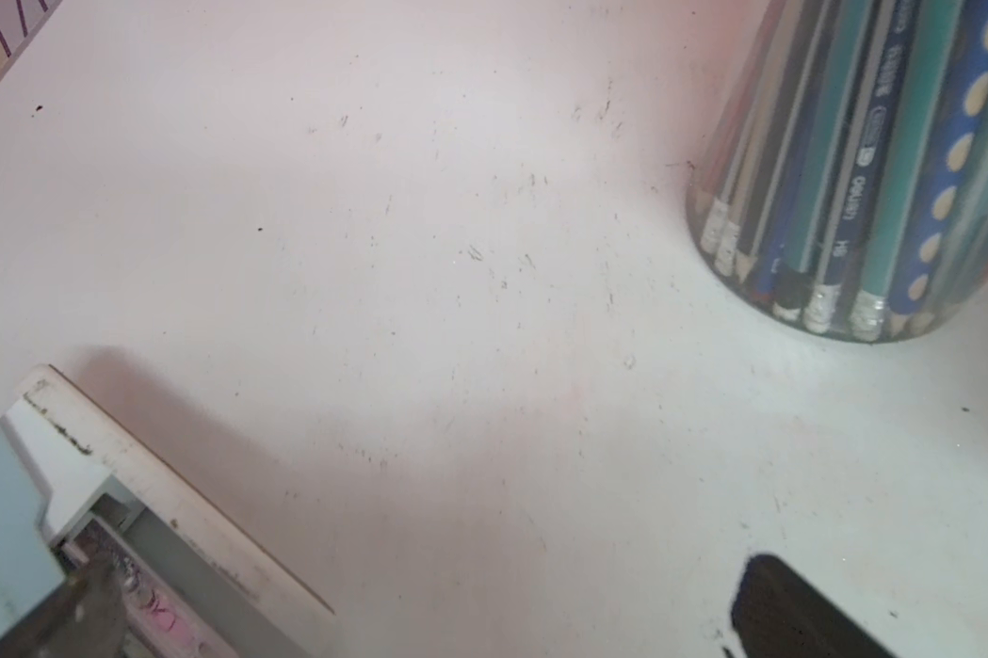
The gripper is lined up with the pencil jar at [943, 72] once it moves 103mm right and 58mm up.
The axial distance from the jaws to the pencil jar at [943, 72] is 65mm.
